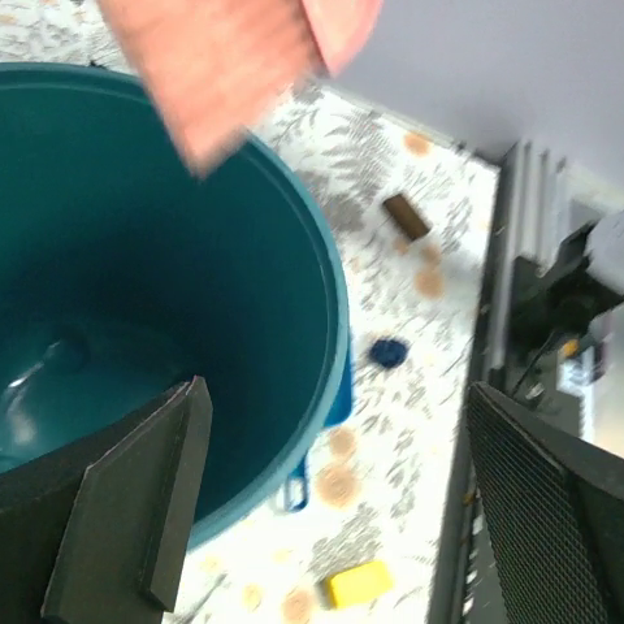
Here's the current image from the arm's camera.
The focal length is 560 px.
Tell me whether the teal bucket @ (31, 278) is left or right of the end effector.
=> Should be left.
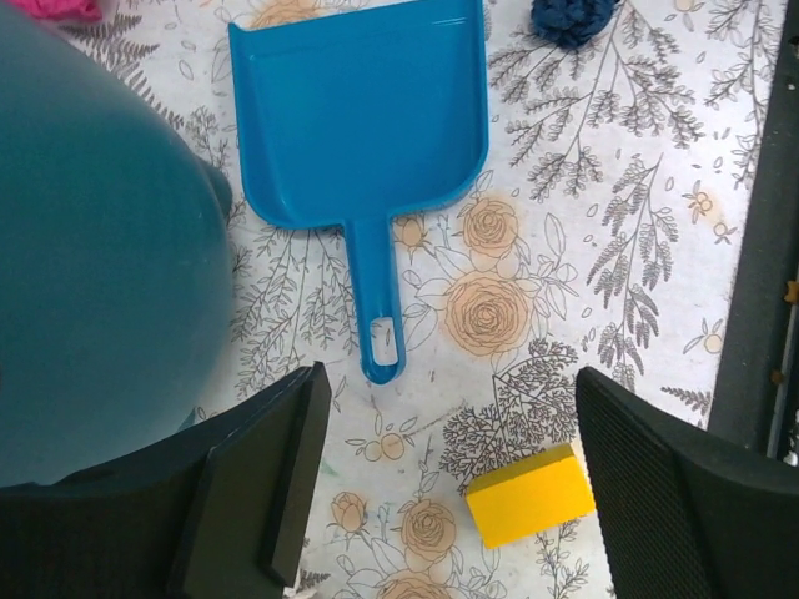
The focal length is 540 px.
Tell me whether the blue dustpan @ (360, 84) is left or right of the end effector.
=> Should be left.
